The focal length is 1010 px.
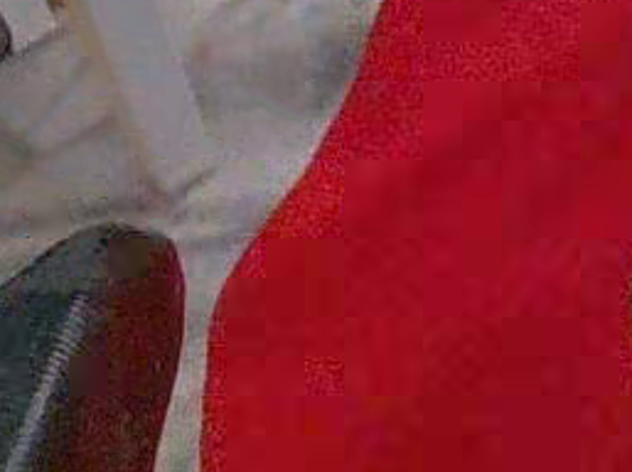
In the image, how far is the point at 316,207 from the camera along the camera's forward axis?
0.350 meters

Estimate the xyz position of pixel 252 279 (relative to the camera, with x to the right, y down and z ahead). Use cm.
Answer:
(-2.5, 1.6, 38.1)

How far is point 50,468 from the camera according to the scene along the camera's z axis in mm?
65

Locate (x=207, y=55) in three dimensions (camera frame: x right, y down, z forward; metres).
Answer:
(-0.100, -0.165, 0.896)

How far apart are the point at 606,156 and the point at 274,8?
2.313 feet

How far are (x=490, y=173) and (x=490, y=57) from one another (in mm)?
34

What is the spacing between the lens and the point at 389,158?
320 mm

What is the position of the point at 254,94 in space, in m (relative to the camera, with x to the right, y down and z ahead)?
(-0.055, -0.123, 0.854)

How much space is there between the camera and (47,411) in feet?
0.220

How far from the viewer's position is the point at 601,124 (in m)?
0.258

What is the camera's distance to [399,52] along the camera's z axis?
319 mm

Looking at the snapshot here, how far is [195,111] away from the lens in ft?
2.500

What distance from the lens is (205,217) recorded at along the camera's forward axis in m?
0.778

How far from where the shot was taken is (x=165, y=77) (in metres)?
0.730
